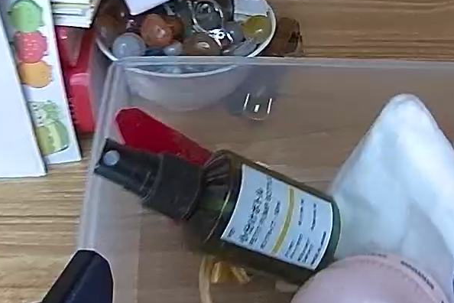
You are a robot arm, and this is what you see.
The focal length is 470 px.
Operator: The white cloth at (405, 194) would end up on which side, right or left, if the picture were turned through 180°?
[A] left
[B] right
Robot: A
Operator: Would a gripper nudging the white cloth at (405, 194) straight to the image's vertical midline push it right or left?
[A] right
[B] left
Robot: B
